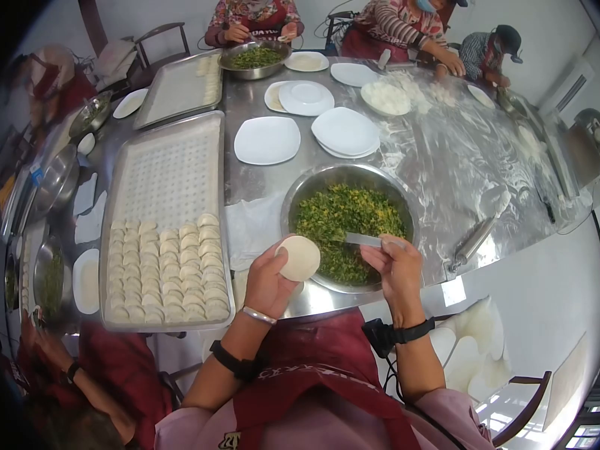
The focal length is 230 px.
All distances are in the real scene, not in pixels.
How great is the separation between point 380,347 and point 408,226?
26.6cm

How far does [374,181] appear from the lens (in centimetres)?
51.1

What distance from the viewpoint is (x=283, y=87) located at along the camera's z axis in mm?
668

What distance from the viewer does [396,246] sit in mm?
357

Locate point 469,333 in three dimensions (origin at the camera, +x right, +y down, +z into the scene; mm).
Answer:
(519, 343, 520)

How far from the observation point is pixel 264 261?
35.0cm

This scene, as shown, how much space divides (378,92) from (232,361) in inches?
32.70

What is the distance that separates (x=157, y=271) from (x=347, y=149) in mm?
583

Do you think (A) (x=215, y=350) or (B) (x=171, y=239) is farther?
(B) (x=171, y=239)

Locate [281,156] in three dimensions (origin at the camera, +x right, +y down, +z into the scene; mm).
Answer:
(-48, -175, 576)

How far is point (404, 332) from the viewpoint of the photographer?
301 mm

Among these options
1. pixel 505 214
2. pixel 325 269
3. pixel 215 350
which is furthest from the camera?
pixel 505 214

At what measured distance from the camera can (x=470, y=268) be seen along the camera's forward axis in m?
0.498

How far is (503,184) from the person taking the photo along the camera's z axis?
618 millimetres

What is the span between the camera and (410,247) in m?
0.363

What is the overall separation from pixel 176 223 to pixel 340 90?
0.701 metres

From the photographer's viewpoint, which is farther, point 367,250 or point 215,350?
point 367,250

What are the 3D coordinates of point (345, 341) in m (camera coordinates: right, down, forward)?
(0.099, 0.268, 0.480)

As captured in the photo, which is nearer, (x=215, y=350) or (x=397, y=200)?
(x=215, y=350)

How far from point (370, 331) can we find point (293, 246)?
0.188m

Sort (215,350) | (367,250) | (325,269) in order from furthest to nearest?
(325,269)
(367,250)
(215,350)

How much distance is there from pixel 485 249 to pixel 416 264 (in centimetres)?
39.5

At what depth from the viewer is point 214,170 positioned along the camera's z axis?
59.9cm
